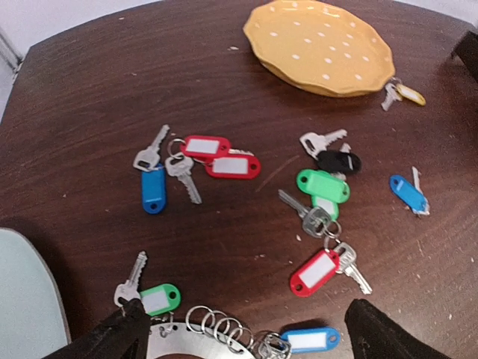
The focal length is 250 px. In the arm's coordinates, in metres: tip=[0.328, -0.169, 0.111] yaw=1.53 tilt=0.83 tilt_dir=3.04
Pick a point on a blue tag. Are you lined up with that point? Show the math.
Blue tag: pixel (153, 188)
Where the gripper would land if lowered straight down: (242, 301)
Gap right in the picture ≈ -0.079 m
Gap up in the picture ≈ 0.094 m
Picture right, in the arm's axes = (cos(yaw), sin(yaw)) = (cos(1.53), sin(1.53)) = (0.041, 0.999)
Picture up, in the arm's axes = (-sin(yaw), cos(yaw)) = (-0.999, 0.041)
Move = gap right × picture right + gap up × picture up = -0.079 × (0.041, 0.999) + 0.094 × (-0.999, 0.041) = (-0.097, -0.075) m
New position = tip + move = (0.328, -0.169) + (-0.097, -0.075) = (0.231, -0.244) m
Distance to move = √((-0.097)² + (-0.075)²) = 0.123 m
Lined up (within 0.02 m)? 0.123 ≥ 0.02, so no
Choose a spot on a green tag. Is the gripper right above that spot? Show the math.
Green tag: pixel (323, 188)
Where the gripper would land if lowered straight down: (242, 301)
Gap right in the picture ≈ 0.071 m
Gap up in the picture ≈ 0.094 m
Picture right, in the arm's axes = (cos(yaw), sin(yaw)) = (cos(1.53), sin(1.53)) = (0.041, 0.999)
Picture up, in the arm's axes = (-sin(yaw), cos(yaw)) = (-0.999, 0.041)
Move = gap right × picture right + gap up × picture up = 0.071 × (0.041, 0.999) + 0.094 × (-0.999, 0.041) = (-0.091, 0.075) m
New position = tip + move = (0.328, -0.169) + (-0.091, 0.075) = (0.237, -0.094) m
Distance to move = √((-0.091)² + 0.075²) = 0.118 m
Lined up (within 0.02 m)? 0.118 ≥ 0.02, so no
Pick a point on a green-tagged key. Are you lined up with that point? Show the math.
Green-tagged key: pixel (158, 298)
Where the gripper would land if lowered straight down: (242, 301)
Gap right in the picture ≈ -0.068 m
Gap up in the picture ≈ -0.001 m
Picture right, in the arm's axes = (cos(yaw), sin(yaw)) = (cos(1.53), sin(1.53)) = (0.041, 0.999)
Picture up, in the arm's axes = (-sin(yaw), cos(yaw)) = (-0.999, 0.041)
Move = gap right × picture right + gap up × picture up = -0.068 × (0.041, 0.999) + (-0.001) × (-0.999, 0.041) = (-0.002, -0.068) m
New position = tip + move = (0.328, -0.169) + (-0.002, -0.068) = (0.326, -0.237) m
Distance to move = √((-0.002)² + (-0.068)²) = 0.068 m
Lined up (within 0.02 m)? 0.068 ≥ 0.02, so no
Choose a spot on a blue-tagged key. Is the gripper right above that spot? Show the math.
Blue-tagged key: pixel (310, 339)
Where the gripper would land if lowered straight down: (242, 301)
Gap right in the picture ≈ 0.053 m
Gap up in the picture ≈ -0.034 m
Picture right, in the arm's axes = (cos(yaw), sin(yaw)) = (cos(1.53), sin(1.53)) = (0.041, 0.999)
Picture up, in the arm's axes = (-sin(yaw), cos(yaw)) = (-0.999, 0.041)
Move = gap right × picture right + gap up × picture up = 0.053 × (0.041, 0.999) + (-0.034) × (-0.999, 0.041) = (0.036, 0.052) m
New position = tip + move = (0.328, -0.169) + (0.036, 0.052) = (0.364, -0.117) m
Distance to move = √(0.036² + 0.052²) = 0.063 m
Lined up (within 0.02 m)? 0.063 ≥ 0.02, so no
